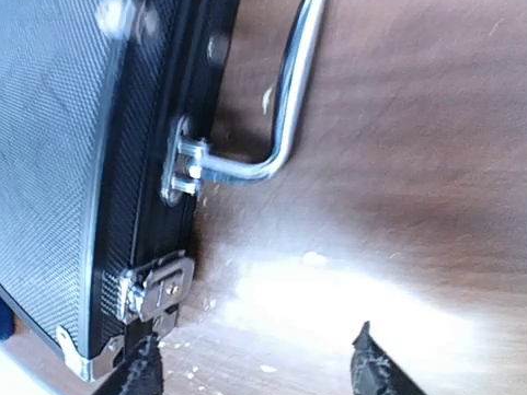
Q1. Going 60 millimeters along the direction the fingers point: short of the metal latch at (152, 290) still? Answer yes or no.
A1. No

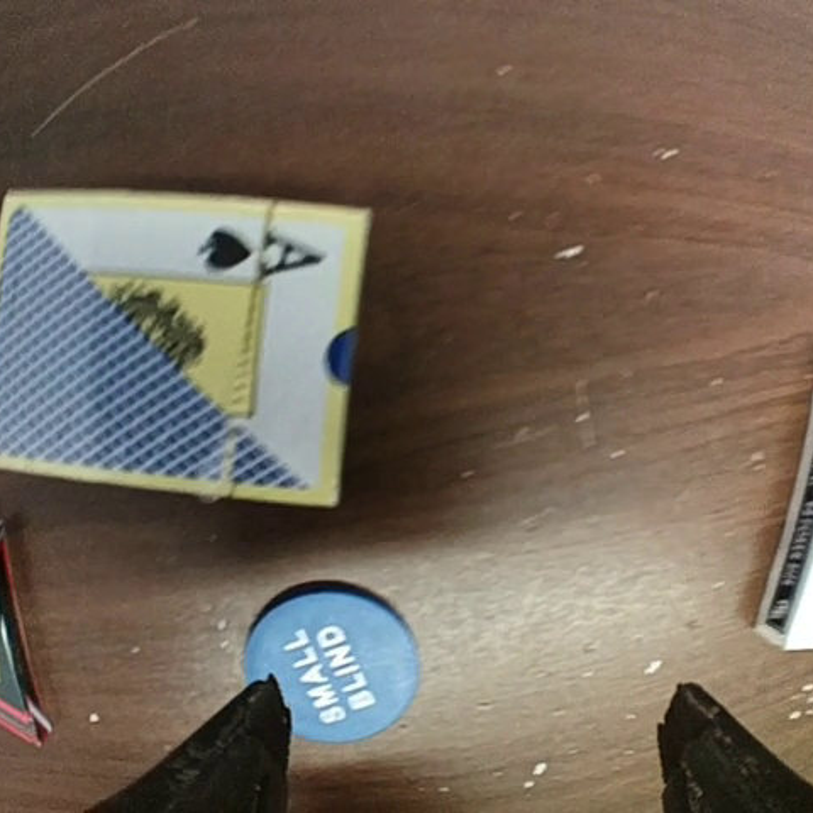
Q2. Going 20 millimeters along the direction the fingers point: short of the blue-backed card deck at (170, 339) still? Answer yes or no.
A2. Yes

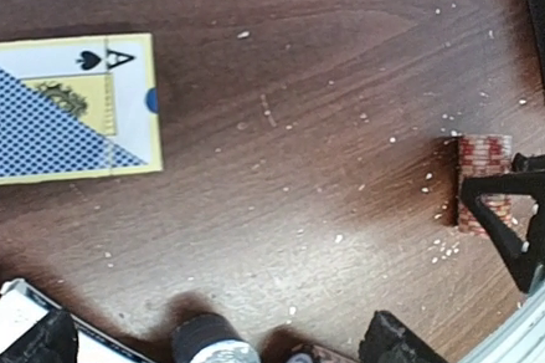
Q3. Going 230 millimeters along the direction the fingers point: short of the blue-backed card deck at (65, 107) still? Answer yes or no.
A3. No

